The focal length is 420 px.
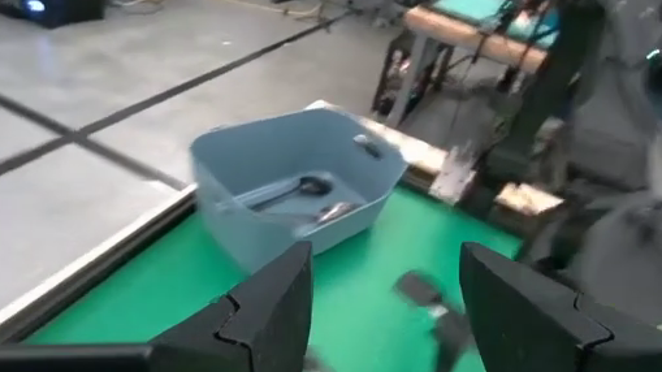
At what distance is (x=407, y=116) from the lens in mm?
2179

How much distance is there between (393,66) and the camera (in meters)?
2.570

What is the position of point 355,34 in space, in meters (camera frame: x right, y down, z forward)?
(0.232, -1.405, 3.897)

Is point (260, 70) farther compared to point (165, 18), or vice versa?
point (165, 18)

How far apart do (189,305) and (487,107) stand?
8.692ft

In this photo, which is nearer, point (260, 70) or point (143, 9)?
point (260, 70)

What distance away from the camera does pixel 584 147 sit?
1.031 ft

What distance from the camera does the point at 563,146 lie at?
1.085 feet

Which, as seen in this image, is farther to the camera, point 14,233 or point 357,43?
point 357,43

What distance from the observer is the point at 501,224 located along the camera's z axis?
69.7 cm

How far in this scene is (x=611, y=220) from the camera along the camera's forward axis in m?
0.254

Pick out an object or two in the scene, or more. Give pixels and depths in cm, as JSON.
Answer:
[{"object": "grey-blue bin", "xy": [294, 197], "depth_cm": 65.5}]

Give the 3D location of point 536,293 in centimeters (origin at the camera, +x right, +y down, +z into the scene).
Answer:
(3.7, 1.9, 7.4)

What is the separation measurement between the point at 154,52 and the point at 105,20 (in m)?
0.592

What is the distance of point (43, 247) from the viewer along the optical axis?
1467 millimetres

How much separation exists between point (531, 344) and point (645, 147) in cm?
32.2

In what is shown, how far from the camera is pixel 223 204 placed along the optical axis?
1.567ft

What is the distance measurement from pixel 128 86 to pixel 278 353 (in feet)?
8.726
